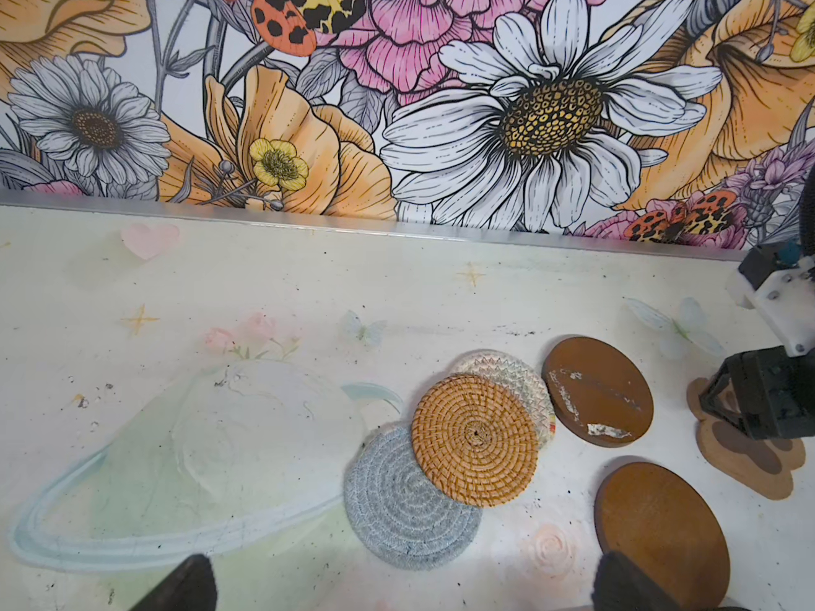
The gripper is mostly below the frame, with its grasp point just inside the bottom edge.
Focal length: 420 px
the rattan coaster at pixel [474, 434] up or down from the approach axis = down
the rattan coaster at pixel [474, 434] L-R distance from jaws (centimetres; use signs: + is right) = 6.0
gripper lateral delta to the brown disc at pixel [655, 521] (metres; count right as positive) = 0.208
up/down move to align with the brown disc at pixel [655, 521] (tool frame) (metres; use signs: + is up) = -0.190
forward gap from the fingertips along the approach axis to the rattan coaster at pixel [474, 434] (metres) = 0.221
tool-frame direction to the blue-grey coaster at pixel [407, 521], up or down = down
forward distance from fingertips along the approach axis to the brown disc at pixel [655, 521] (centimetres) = 18.1
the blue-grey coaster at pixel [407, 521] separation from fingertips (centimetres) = 23.2
